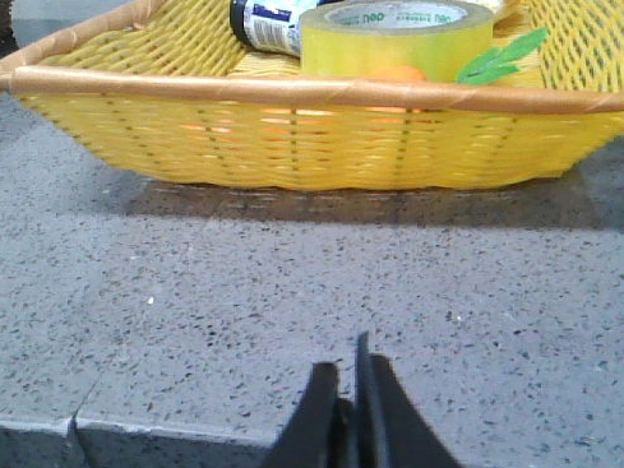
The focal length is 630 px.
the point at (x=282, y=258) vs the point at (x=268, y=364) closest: The point at (x=268, y=364)
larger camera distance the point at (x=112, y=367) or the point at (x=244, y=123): The point at (x=244, y=123)
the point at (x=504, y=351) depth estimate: 207mm
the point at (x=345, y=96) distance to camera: 254mm
